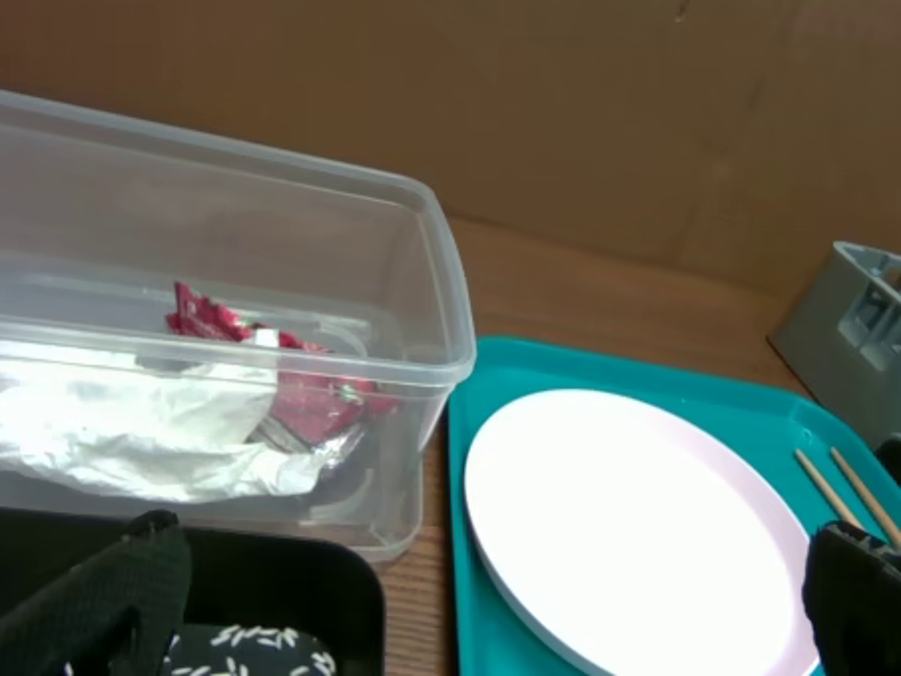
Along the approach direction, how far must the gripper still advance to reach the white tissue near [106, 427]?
~132 mm

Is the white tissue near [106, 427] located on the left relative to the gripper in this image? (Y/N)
Y

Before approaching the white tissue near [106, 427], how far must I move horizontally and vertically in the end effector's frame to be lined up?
151 mm to the left / 74 mm down

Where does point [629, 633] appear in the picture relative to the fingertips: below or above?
below

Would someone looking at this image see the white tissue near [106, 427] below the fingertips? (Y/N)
N

